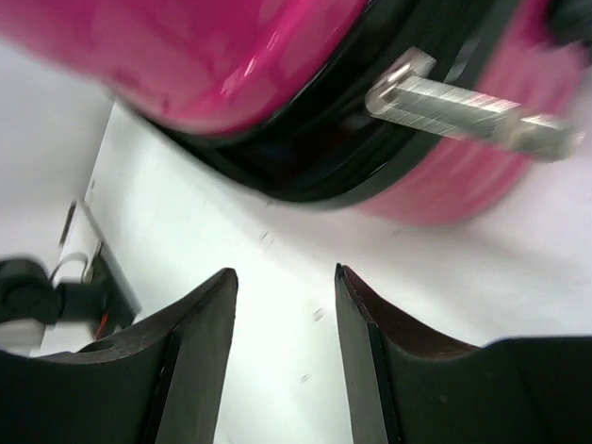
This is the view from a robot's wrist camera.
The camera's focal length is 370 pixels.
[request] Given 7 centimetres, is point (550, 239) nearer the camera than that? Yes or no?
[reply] No.
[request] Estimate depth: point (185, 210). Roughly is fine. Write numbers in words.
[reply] Forty-three centimetres.
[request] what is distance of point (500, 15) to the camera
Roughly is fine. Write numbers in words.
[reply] Ten centimetres.
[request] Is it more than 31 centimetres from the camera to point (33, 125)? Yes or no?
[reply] Yes.
